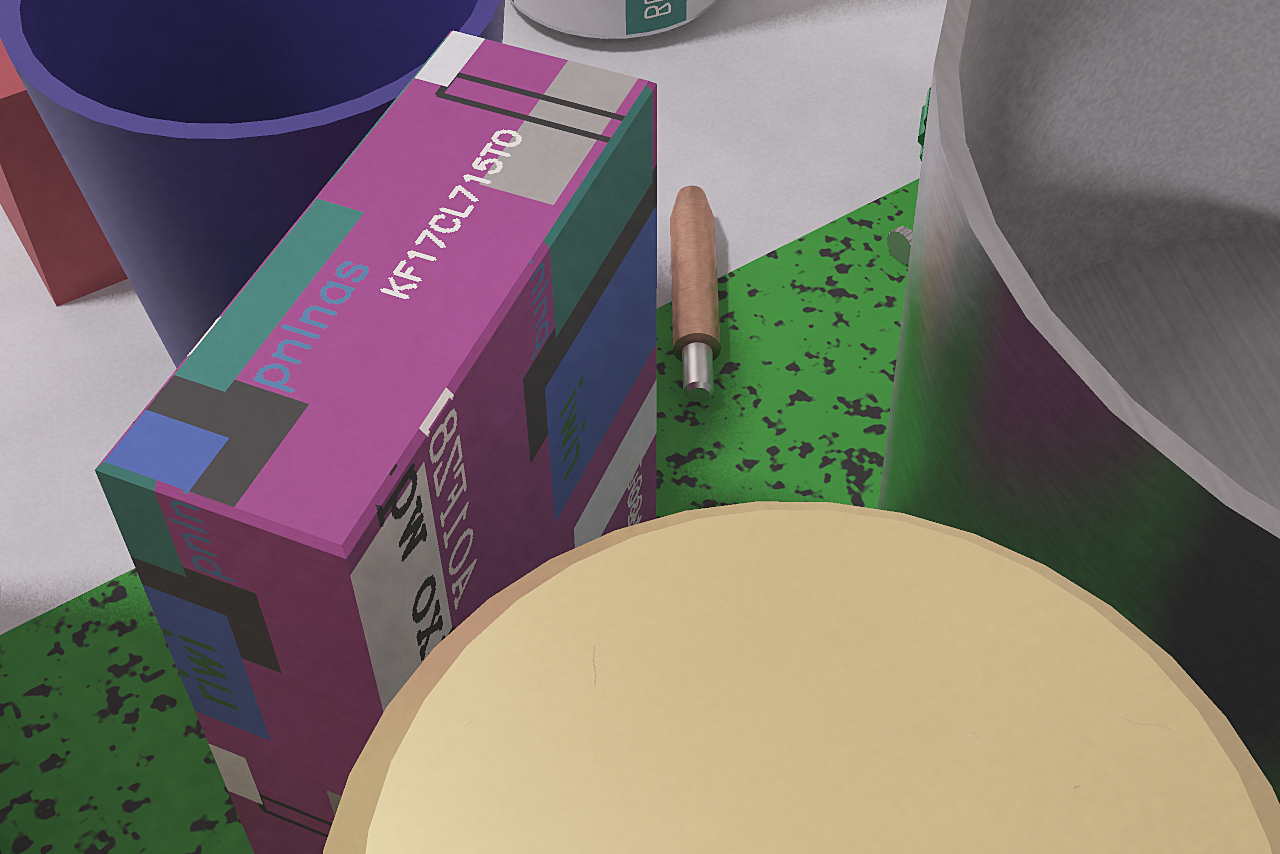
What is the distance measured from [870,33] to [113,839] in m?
0.23

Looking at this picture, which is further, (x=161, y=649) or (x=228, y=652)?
(x=161, y=649)

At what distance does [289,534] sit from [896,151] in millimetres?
214

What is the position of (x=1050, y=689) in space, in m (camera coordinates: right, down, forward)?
(0.032, 0.020, 0.127)

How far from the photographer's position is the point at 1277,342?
0.30 metres

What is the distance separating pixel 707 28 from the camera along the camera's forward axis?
1.205ft

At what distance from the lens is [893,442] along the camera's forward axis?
0.24 metres

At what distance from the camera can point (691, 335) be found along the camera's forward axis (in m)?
0.29

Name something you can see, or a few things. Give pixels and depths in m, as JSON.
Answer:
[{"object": "plug", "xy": [694, 292], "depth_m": 0.299}]

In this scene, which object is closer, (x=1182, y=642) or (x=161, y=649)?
(x=1182, y=642)

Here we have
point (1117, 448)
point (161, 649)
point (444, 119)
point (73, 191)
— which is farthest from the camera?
point (73, 191)

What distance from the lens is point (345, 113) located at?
21.0 centimetres

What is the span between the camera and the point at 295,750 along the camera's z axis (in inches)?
7.64

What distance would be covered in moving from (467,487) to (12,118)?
0.480 feet

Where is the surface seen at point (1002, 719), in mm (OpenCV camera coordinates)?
(28, 22, 126)

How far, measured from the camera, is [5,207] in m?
0.32

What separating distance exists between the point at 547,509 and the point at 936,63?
0.07 m

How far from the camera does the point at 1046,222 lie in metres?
0.29
